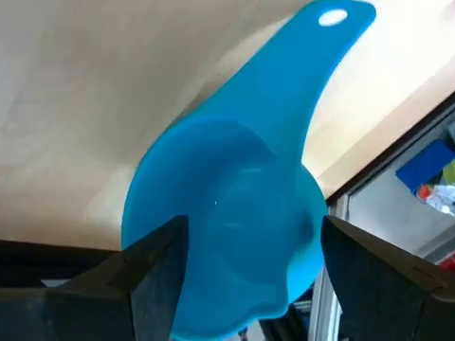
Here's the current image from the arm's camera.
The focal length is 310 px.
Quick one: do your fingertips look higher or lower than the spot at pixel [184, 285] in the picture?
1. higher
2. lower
1
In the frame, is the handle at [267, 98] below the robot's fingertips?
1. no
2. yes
1
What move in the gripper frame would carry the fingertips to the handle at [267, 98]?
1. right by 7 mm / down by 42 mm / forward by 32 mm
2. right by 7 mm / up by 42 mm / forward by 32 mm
2
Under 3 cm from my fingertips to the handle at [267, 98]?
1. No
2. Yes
1
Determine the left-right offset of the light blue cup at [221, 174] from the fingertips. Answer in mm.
left by 12 mm
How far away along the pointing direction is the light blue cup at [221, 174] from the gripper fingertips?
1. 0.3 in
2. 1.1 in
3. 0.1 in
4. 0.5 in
2
